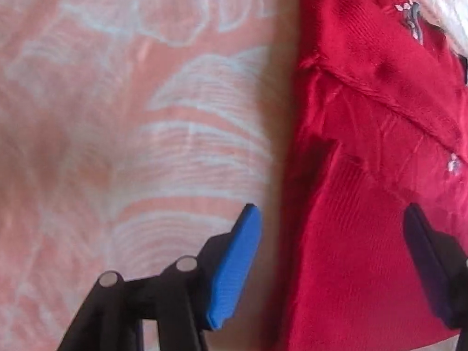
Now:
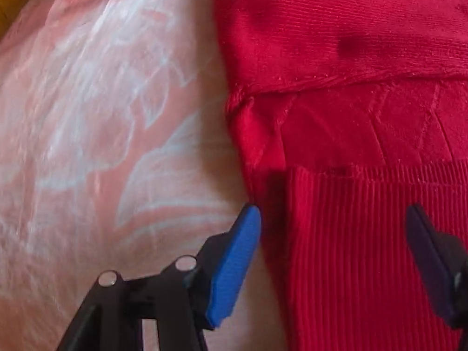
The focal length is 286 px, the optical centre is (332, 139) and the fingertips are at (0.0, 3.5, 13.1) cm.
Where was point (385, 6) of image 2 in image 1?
[415, 57]
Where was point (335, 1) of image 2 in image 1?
[388, 31]
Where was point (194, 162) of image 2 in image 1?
[251, 90]
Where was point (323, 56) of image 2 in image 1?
[367, 68]
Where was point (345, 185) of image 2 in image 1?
[355, 172]
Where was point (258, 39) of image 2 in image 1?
[335, 23]
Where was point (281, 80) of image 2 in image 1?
[342, 69]
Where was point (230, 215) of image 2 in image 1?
[267, 152]
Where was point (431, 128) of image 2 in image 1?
[410, 163]
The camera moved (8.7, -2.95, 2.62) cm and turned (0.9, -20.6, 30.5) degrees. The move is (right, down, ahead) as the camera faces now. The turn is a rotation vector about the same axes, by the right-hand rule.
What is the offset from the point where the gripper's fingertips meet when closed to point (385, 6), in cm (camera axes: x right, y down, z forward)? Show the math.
Same point in image 1: (415, 57)
Lens distortion: noticeable, but triangulation still works here
Without the rotation = (415, 57) rotated by (-0.9, 20.6, -30.5) degrees = (473, -15)
Shift in x = 473 - 385 = 88 px
Pixels from centre = 473 - 332 = 141 px
Depth = (focal length × move right - pixels from centre × move ahead) / shift = (286 × 8.7 - 141 × 2.62) / 88 = (2488.2 - 369.42) / 88 = 2118.78 / 88 = 24.1 cm
Right of the camera ≈ 5.0 cm
Down from the camera ≈ -12.3 cm
From the fingertips = (right, down, depth) - fingertips = (5.0, -12.3, 24.1) - (0.0, 3.5, 13.1) = (5.0, -15.8, 11.0) cm
If I closed now, would that point be between the fingertips? no
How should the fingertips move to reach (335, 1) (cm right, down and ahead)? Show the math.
Same point in image 1: (388, 31)
Lens distortion: noticeable, but triangulation still works here
Without the rotation = (388, 31) rotated by (-0.9, 20.6, -30.5) degrees = (429, -18)
Shift in x = 429 - 335 = 94 px
Pixels from centre = 429 - 332 = 97 px
Depth = (focal length × move right - pixels from centre × move ahead) / shift = (286 × 8.7 - 97 × 2.62) / 94 = (2488.2 - 254.14) / 94 = 2234.06 / 94 = 23.8 cm
Right of the camera ≈ 0.3 cm
Down from the camera ≈ -12.5 cm
From the fingertips = (right, down, depth) - fingertips = (0.3, -12.5, 23.8) - (0.0, 3.5, 13.1) = (0.3, -16.0, 10.7) cm
If I closed now, would that point be between the fingertips? no
